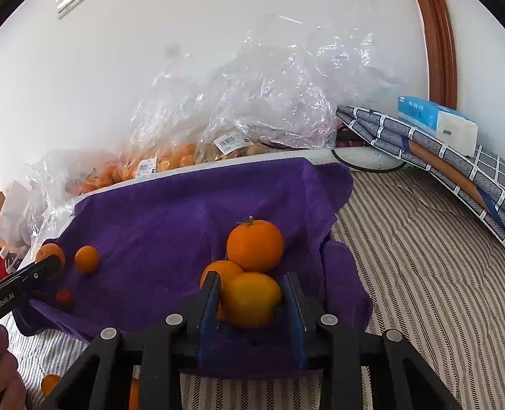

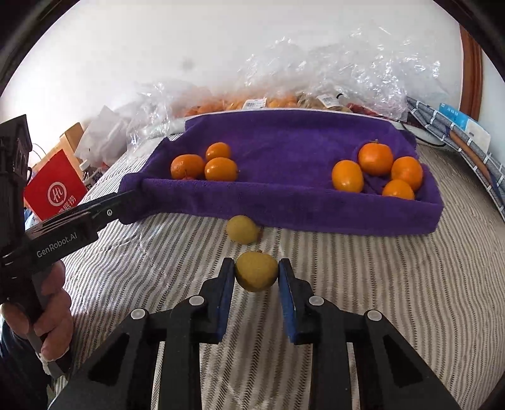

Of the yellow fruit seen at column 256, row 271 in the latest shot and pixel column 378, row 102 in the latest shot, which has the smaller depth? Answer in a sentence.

It looks like the yellow fruit seen at column 256, row 271 in the latest shot is nearer.

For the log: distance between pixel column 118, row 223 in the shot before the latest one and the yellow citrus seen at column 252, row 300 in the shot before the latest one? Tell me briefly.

Best guess: 24.4cm.

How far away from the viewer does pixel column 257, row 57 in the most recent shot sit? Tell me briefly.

I'd estimate 34.7cm.

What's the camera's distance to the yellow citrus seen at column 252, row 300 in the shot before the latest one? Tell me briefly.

Depth: 9.7cm.

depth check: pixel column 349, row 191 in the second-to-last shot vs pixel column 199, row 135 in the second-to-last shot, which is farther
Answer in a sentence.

The more distant is pixel column 199, row 135 in the second-to-last shot.

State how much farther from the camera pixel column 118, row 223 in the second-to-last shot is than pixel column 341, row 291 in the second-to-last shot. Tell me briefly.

I'd say 14.9cm.

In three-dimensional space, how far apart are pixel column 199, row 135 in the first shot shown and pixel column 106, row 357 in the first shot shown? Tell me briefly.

About 36.4cm.

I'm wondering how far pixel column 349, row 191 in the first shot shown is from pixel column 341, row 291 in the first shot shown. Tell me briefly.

Around 14.1cm.

